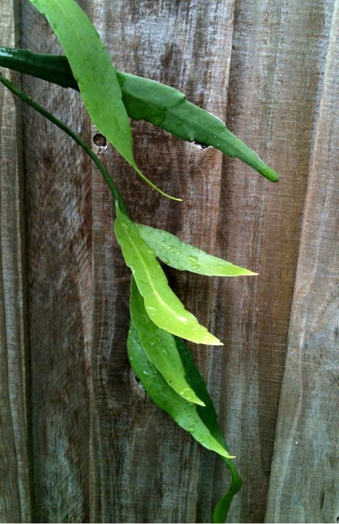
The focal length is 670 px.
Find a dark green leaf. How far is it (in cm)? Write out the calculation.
Location: (169, 396)
Opposite edges: (127, 340), (228, 458)
Apparent span = √((228 - 127)² + (458 - 340)²) = 155 px
True span ≈ 14.1 cm
Distance = focal length · true span / apparent span = 670 · 14.1 / 155 = 60.9 cm
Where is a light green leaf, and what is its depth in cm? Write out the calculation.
Location: (157, 285)
Opposite edges: (116, 204), (197, 342)
Apparent span = √((197 - 116)² + (342 - 204)²) = 160 px
True span ≈ 11.7 cm
Distance = focal length · true span / apparent span = 670 · 11.7 / 160 = 49.0 cm
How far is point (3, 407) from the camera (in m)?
0.674
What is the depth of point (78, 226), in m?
0.650
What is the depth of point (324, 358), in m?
0.667
